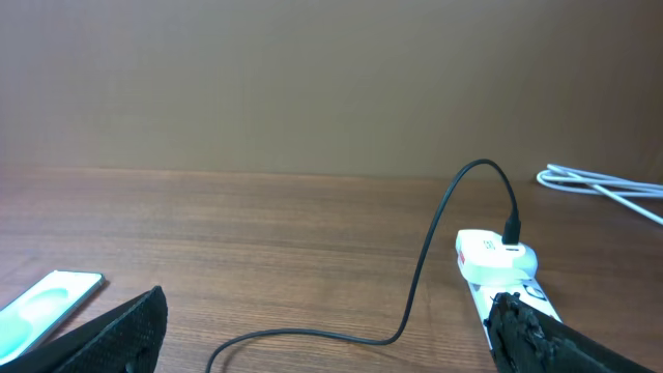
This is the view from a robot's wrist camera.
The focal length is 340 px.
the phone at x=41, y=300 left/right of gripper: left
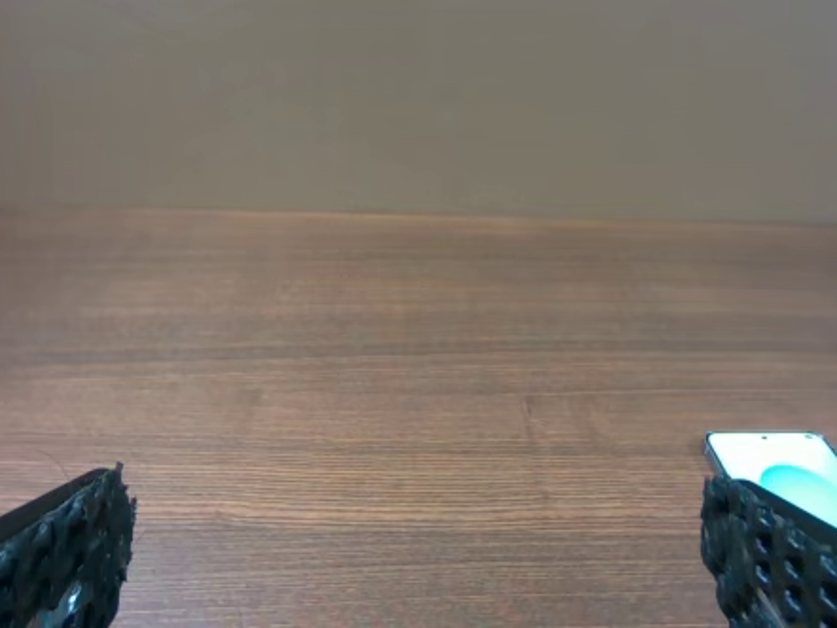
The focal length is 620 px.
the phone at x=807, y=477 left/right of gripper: right
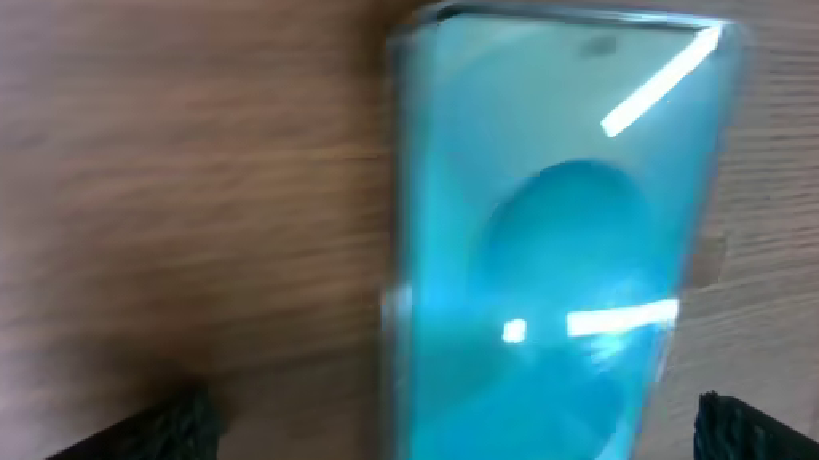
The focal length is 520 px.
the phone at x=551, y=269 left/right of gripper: right
